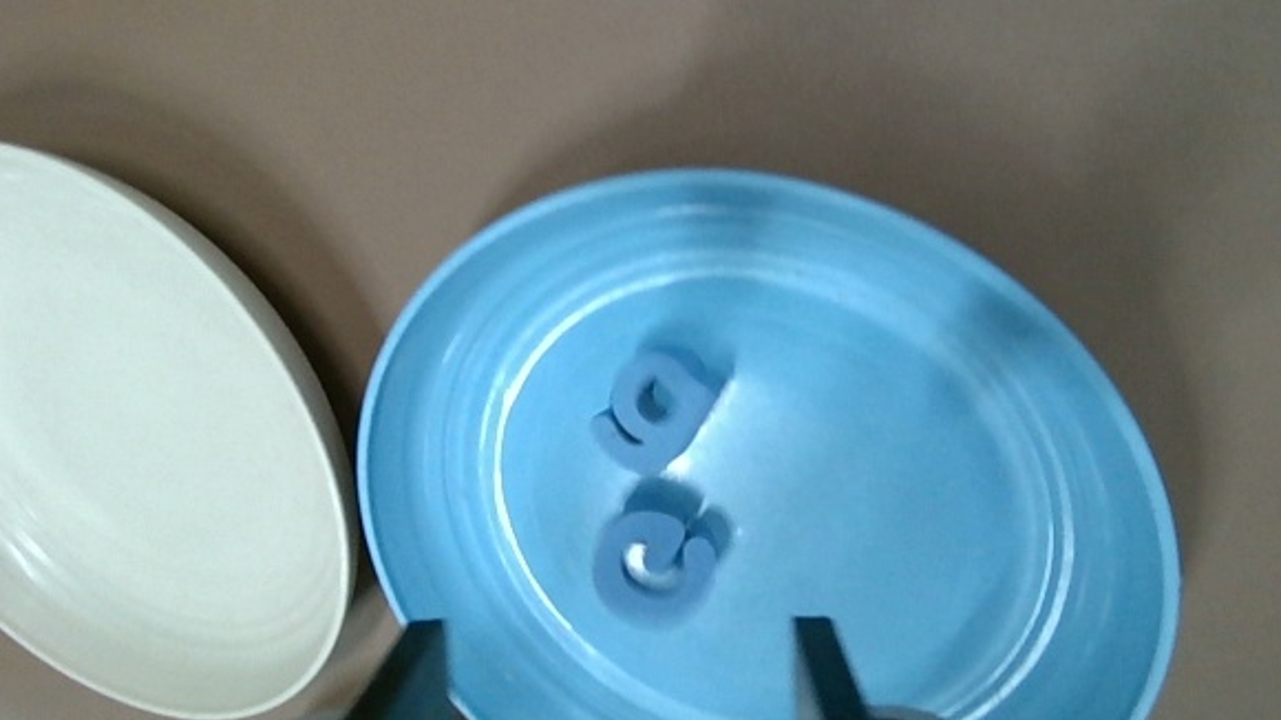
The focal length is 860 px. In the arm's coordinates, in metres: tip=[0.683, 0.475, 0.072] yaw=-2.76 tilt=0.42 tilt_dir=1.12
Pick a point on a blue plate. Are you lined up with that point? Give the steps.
Blue plate: pixel (687, 411)
Where the gripper would land: (715, 469)
Offset right in the picture ≈ -0.004 m
Offset up in the picture ≈ 0.021 m
Picture right, in the arm's axes = (cos(yaw), sin(yaw)) = (cos(-2.76), sin(-2.76)) = (-0.928, -0.372)
Picture up, in the arm's axes = (-sin(yaw), cos(yaw)) = (0.372, -0.928)
Move = offset right * picture right + offset up * picture up = -0.004 * (-0.928, -0.372) + 0.021 * (0.372, -0.928) = (0.012, -0.018) m
Goal = tip + move = (0.683, 0.475) + (0.012, -0.018) = (0.695, 0.457) m
Length of the move = sqrt(0.012^2 + (-0.018)^2) = 0.022 m
Lined up (within 0.02 m)? 0.022 >= 0.02, so no
